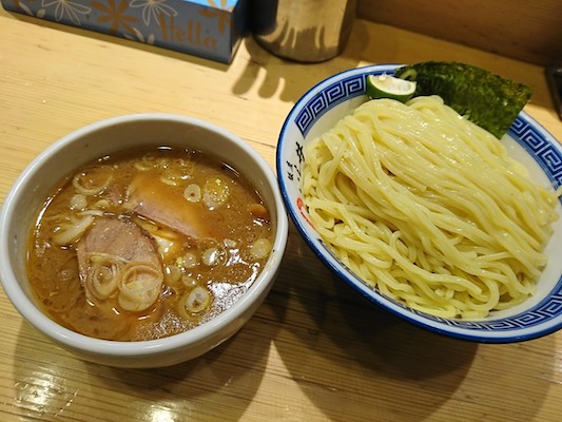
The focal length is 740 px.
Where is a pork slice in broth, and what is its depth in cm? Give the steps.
Pixel: (119, 265)
Edge pixels: (93, 226), (149, 306)
Size in pixels = √((149 - 93)² + (306 - 226)²) = 98 px
Real size ≈ 5.5 cm
Depth = focal length × real size / size in pixels = 740 × 5.5 / 98 = 41.5 cm
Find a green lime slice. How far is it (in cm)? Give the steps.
Pixel: (389, 88)
Edge pixels: (367, 84), (414, 91)
Size in pixels = √((414 - 367)² + (91 - 84)²) = 48 px
Real size ≈ 3.3 cm
Depth = focal length × real size / size in pixels = 740 × 3.3 / 48 = 50.9 cm
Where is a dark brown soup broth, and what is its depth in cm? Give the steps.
Pixel: (148, 244)
Edge pixels: (30, 275), (268, 212)
Size in pixels = √((268 - 30)² + (275 - 212)²) = 246 px
Real size ≈ 14.2 cm
Depth = focal length × real size / size in pixels = 740 × 14.2 / 246 = 42.7 cm
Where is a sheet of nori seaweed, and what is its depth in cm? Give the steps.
Pixel: (471, 92)
Edge pixels: (399, 68), (520, 111)
Size in pixels = √((520 - 399)² + (111 - 68)²) = 128 px
Real size ≈ 9.0 cm
Depth = focal length × real size / size in pixels = 740 × 9.0 / 128 = 52.0 cm
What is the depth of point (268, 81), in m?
0.608
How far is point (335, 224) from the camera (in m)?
0.470
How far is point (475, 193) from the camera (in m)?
0.462
